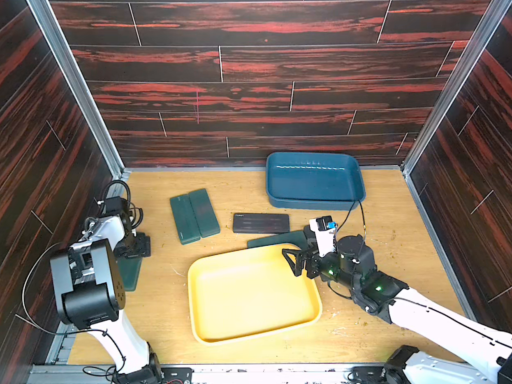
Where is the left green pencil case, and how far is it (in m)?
(186, 221), 1.044 m
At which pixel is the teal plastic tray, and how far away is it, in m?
(320, 182), 1.212 m
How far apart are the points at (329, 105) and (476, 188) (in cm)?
50.6
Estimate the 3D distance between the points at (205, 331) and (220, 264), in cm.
18.7
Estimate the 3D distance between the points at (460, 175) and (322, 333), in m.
0.65
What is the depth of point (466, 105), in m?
0.93
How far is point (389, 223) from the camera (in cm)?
106.2
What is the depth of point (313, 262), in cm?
70.4
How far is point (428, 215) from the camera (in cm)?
113.8
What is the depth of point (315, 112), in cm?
104.1
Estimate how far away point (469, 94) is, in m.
0.91
